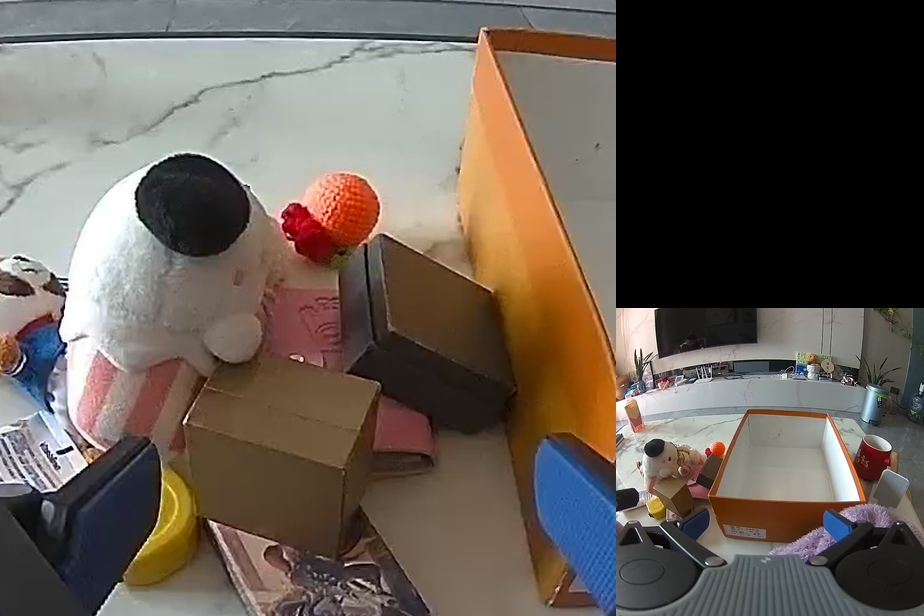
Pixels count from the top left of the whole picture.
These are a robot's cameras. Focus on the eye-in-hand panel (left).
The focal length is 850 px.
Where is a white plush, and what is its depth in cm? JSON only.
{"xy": [167, 274], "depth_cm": 26.4}
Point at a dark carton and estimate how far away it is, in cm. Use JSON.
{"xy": [431, 335], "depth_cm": 34.2}
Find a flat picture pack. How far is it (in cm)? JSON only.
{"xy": [340, 596], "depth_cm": 27.5}
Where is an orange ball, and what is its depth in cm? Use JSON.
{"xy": [343, 209], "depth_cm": 43.6}
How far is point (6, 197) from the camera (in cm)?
48.8
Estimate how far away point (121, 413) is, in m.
0.278
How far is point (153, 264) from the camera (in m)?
0.263
